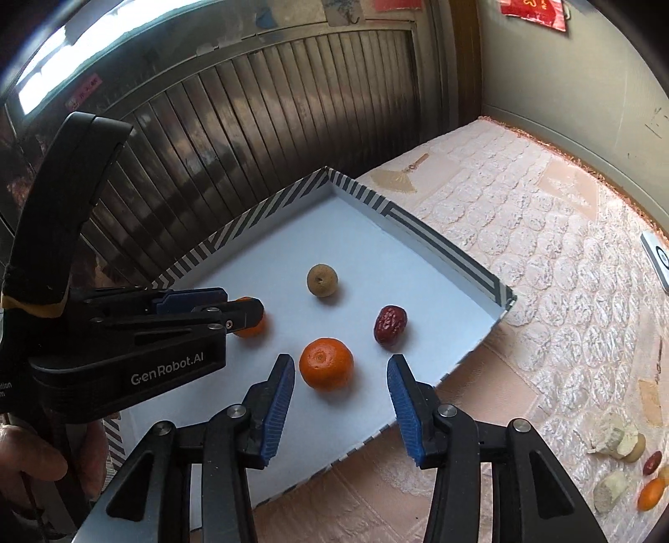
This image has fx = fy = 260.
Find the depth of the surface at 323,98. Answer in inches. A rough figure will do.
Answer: 12 inches.
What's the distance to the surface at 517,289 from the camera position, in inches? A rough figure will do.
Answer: 7 inches.
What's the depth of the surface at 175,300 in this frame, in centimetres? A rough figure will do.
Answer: 14 centimetres.
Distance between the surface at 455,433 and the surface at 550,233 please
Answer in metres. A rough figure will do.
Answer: 0.25 metres.
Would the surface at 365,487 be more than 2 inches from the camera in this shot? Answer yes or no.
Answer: Yes.
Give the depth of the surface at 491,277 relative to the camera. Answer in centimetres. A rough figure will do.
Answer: 15 centimetres.
